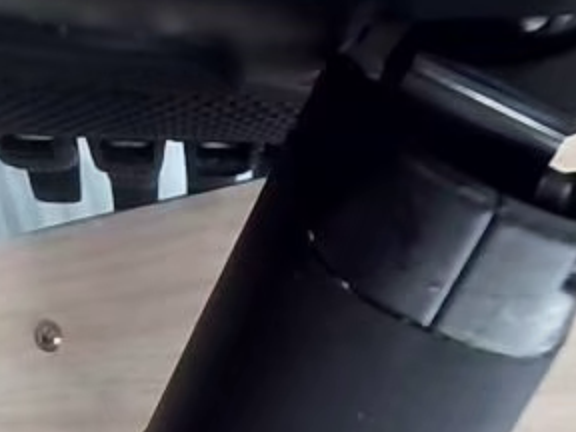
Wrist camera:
Input: Depth reading at the spot at (143, 369) in inches? Use a full sentence.
Output: Measured from the camera, the spot at (143, 369) is 6.0 inches away.
Input: Depth reading at the spot at (241, 201) in inches? Use a full sentence.
Output: Measured from the camera, the spot at (241, 201) is 5.9 inches away.
Input: Depth reading at the spot at (323, 431) in inches? Use a full sentence.
Output: Measured from the camera, the spot at (323, 431) is 1.8 inches away.
Input: Depth reading at the spot at (157, 323) in inches? Use a full sentence.
Output: Measured from the camera, the spot at (157, 323) is 6.1 inches away.
Input: Depth reading at the spot at (561, 43) in inches? Use a full sentence.
Output: Measured from the camera, the spot at (561, 43) is 2.2 inches away.
Input: Depth reading at the spot at (131, 181) in inches? Use a full sentence.
Output: Measured from the camera, the spot at (131, 181) is 5.1 inches away.
Input: Determine whether the spot at (407, 427) is located at a distance greater than 5 inches from the camera. Write 1 for yes and 0 for no.
Output: 0
